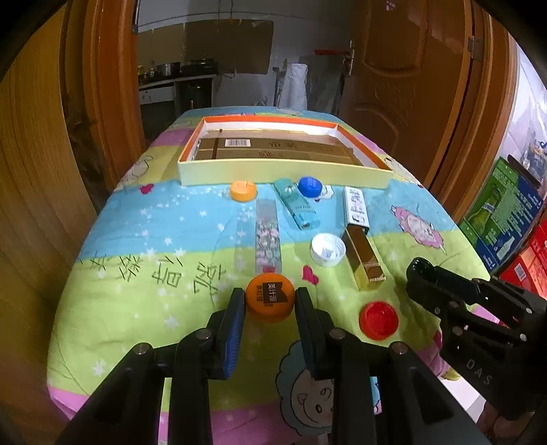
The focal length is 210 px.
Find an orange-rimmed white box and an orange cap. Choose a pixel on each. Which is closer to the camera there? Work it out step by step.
Orange-rimmed white box: pixel (373, 173), depth: about 26.4 cm
Orange cap: pixel (268, 294), depth: about 11.8 cm
Compare the depths: 11.8 < 26.4
Closer: orange cap
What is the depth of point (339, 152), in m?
0.349
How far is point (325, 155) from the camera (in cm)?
33.2
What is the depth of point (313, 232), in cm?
20.6
